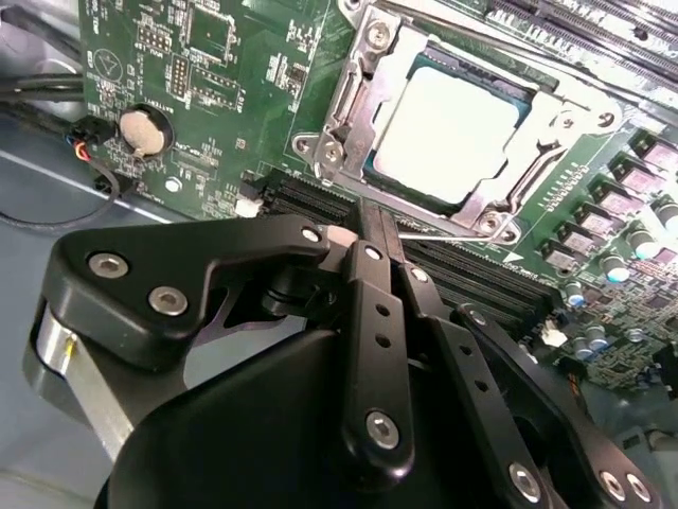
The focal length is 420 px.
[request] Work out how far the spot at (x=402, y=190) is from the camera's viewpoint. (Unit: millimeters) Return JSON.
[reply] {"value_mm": 170}
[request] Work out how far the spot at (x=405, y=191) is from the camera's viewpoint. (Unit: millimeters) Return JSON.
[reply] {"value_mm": 171}
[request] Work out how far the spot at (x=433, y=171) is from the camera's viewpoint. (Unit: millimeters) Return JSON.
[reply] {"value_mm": 159}
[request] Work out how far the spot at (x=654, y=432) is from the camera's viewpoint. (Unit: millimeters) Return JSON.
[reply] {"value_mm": 185}
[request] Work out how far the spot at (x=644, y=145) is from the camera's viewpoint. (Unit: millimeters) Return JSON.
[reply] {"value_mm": 143}
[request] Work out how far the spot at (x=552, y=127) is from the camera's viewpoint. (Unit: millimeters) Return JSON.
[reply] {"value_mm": 143}
